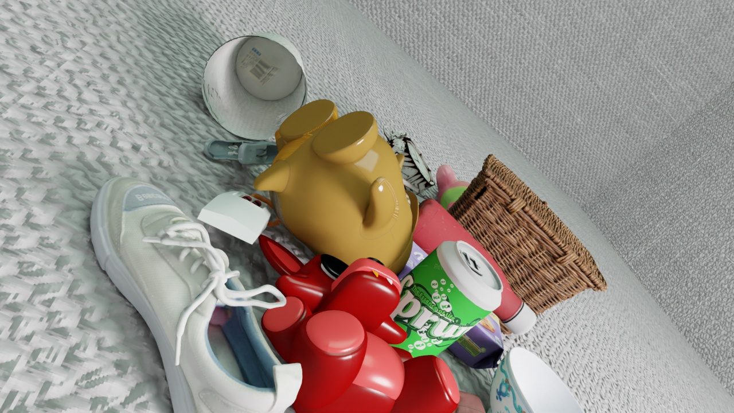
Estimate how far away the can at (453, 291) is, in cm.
57.3
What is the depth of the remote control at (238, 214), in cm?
50.0
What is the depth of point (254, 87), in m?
0.67
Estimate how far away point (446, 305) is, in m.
0.67
